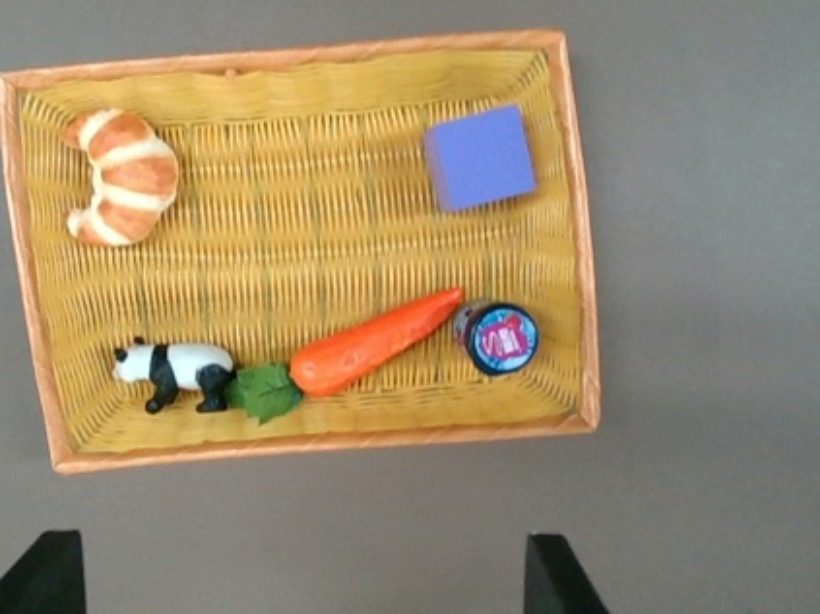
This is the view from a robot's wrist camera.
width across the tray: 27.8 cm
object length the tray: 39.6 cm
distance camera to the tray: 53.1 cm
